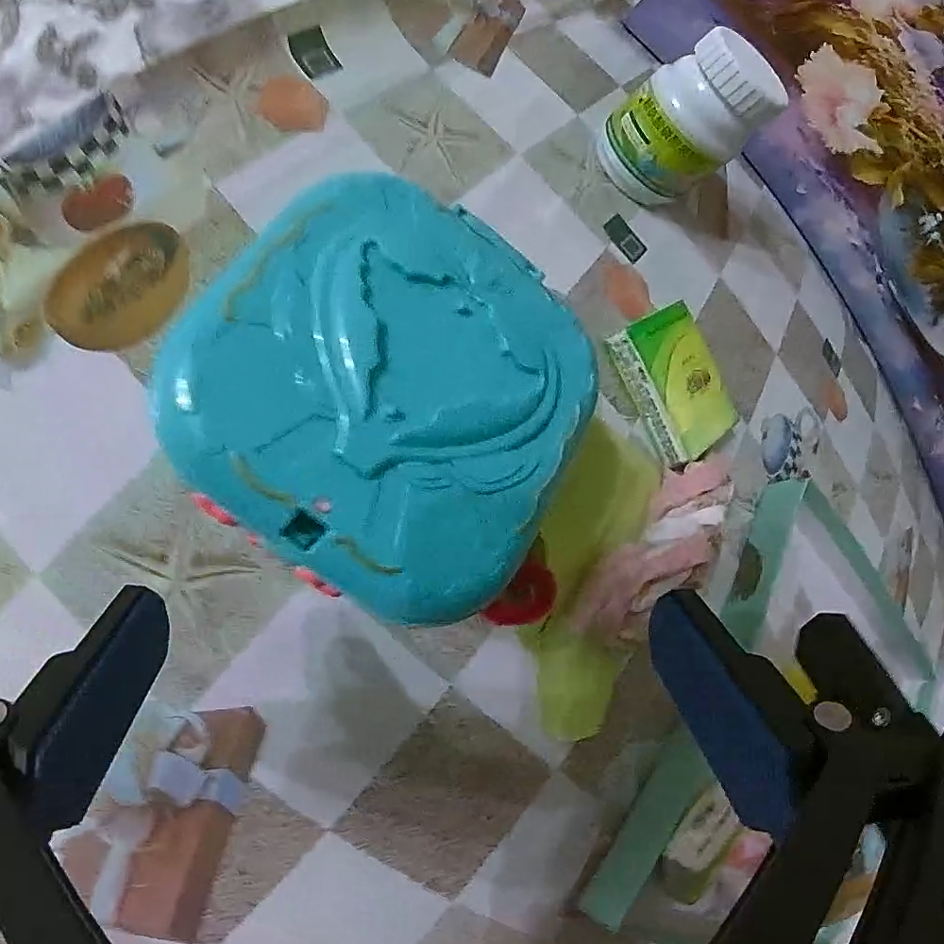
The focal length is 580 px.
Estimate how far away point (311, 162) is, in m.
0.212
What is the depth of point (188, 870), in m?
0.136
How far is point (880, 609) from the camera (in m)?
0.274
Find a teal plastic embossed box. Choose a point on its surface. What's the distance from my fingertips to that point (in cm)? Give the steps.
Where the fingertips would meet: pixel (403, 578), depth: about 13.1 cm
Teal plastic embossed box: pixel (379, 391), depth: about 10.4 cm
Forward = object depth - fingertip depth = 10.4 - 13.1 = -2.7 cm
Right of the fingertips: about -0.4 cm
Down from the fingertips: about -4.1 cm
Distance = sqrt(forward^2 + right^2 + down^2) = sqrt((-2.7)^2 + (-0.4)^2 + (-4.1)^2) = 4.9 cm
